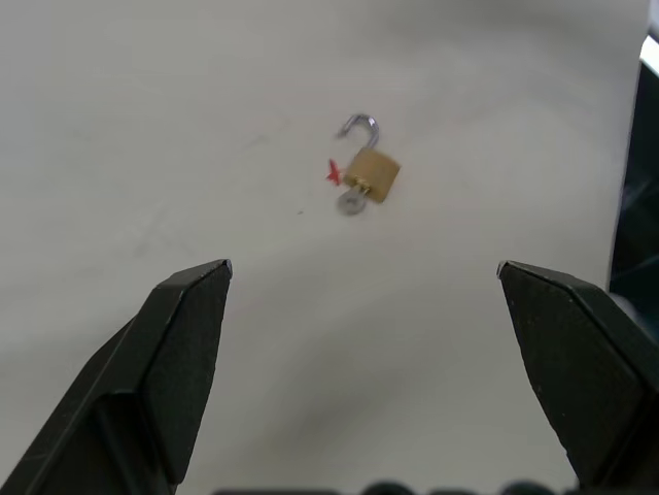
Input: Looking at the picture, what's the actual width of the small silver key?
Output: approximately 1.4 centimetres
